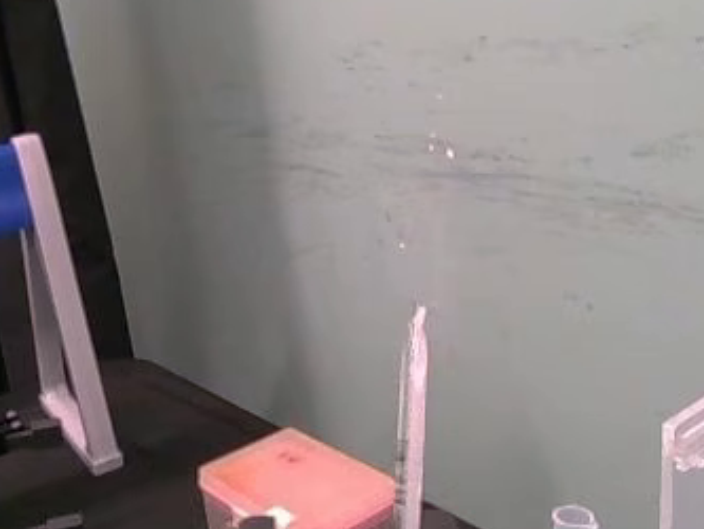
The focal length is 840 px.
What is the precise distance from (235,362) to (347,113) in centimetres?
53.0

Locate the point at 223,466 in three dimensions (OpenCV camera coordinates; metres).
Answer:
(-0.090, 0.140, 0.575)

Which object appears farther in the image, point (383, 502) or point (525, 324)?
point (525, 324)

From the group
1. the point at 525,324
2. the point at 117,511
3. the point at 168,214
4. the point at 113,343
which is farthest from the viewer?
the point at 168,214

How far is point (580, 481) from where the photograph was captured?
2.790 ft

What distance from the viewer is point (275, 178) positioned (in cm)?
111.4

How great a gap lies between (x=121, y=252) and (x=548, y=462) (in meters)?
0.97

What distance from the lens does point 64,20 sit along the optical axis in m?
1.49

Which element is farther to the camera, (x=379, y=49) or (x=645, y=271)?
(x=379, y=49)

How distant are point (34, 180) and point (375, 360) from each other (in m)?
0.53

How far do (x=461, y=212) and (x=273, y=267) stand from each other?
380 millimetres

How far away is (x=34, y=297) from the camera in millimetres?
736

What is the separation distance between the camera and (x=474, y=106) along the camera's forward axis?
0.83 meters

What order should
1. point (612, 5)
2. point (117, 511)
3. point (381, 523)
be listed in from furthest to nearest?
point (612, 5), point (117, 511), point (381, 523)

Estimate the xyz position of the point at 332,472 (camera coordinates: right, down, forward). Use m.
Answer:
(-0.013, 0.138, 0.554)

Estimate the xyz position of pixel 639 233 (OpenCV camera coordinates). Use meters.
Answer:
(0.244, -0.026, 0.725)

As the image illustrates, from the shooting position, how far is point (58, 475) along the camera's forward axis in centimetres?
68.4

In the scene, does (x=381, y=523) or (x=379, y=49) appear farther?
(x=379, y=49)

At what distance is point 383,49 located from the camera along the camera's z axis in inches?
35.44

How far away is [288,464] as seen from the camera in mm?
571

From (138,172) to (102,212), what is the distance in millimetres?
381

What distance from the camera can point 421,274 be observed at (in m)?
0.95

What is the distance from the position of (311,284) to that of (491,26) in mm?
454
